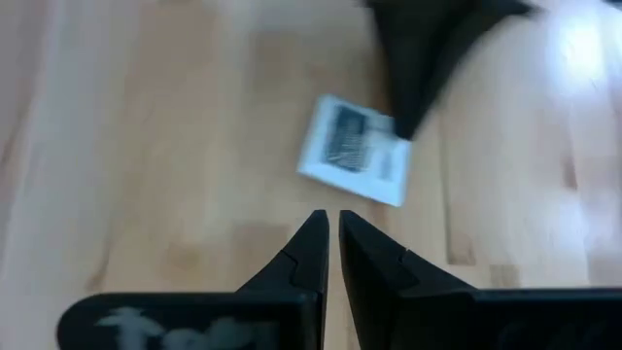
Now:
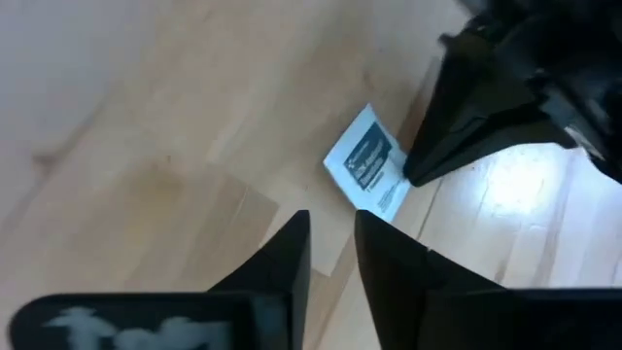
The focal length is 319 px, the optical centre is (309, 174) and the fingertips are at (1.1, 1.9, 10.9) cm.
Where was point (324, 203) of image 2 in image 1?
[327, 203]
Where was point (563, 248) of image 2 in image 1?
out of view
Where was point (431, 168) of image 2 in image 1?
[415, 113]
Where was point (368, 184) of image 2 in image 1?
[359, 165]
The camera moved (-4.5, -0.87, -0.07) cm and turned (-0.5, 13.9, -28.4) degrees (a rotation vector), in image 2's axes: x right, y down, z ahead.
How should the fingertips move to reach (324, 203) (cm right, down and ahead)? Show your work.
Match in image 1: (327, 203)
Lens distortion: small
With the camera's turn undone = (327, 203) rotated by (0.5, -13.9, 28.4) degrees = (236, 187)
Parallax in x = 236 - 324 = -88 px
Pixels from centre = 236 - 309 = -73 px
Depth = (focal length * move right - pixels from centre * move ahead) / parallax = (319 * (-4.5) - (-73) * (-0.07)) / (-88) = (-1435.5 - 5.11) / (-88) = -1440.61 / (-88) = 16.4 cm
Right of the camera = (x - centre x) * depth / focal length = (324 - 309) * 16.4 / 319 = 0.8 cm
Down from the camera = (y - centre y) * depth / focal length = (203 - 174) * 16.4 / 319 = 1.5 cm
Offset = (right, down, depth) - fingertips = (0.8, 1.5, 16.4) - (1.1, 1.9, 10.9) = (-0.3, -0.4, 5.5) cm
Between the fingers? no
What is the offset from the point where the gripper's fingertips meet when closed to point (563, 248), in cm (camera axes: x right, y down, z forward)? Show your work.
Match in image 1: out of view, so can't triangulate
Depth by eye ~ 25.5 cm
Right of the camera ~ 20.6 cm
Down from the camera ~ 6.0 cm
Offset = (right, down, depth) - fingertips = (20.6, 6.0, 25.5) - (1.1, 1.9, 10.9) = (19.5, 4.1, 14.6) cm
Between the fingers? no
